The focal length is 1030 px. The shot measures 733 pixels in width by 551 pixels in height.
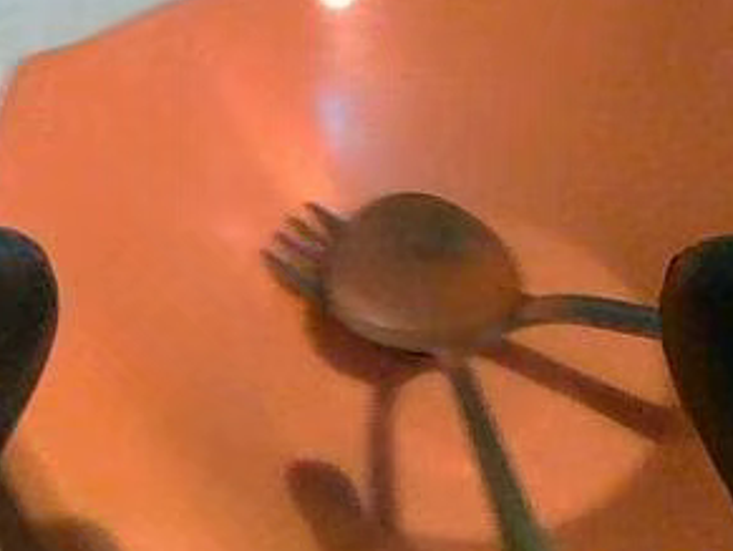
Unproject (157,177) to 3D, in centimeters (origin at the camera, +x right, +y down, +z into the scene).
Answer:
(-5.1, -2.4, 24.5)

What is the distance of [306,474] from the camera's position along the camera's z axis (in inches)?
8.37

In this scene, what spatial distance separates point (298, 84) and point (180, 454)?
104mm

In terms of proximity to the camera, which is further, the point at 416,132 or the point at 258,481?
the point at 416,132

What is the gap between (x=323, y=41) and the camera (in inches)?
10.25

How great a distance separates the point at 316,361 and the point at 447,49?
88mm

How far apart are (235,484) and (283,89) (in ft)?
0.350

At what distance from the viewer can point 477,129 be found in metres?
0.261

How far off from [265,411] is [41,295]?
0.425 feet

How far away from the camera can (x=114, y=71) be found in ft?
0.789

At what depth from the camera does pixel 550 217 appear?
0.251 metres

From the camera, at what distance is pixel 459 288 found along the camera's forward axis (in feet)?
0.755

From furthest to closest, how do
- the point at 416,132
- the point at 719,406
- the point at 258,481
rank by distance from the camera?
the point at 416,132, the point at 258,481, the point at 719,406

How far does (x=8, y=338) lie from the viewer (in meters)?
0.091

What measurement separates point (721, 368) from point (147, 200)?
0.172 meters

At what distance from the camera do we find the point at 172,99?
0.249 metres

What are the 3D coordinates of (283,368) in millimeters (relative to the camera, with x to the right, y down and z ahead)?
(-19, 21, 232)

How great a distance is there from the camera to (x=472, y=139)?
26.2 centimetres

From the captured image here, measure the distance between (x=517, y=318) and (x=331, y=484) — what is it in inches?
2.18

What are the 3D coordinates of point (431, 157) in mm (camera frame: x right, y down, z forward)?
(17, -31, 264)

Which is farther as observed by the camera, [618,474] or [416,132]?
[416,132]

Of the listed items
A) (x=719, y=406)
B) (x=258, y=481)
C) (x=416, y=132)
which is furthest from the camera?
(x=416, y=132)
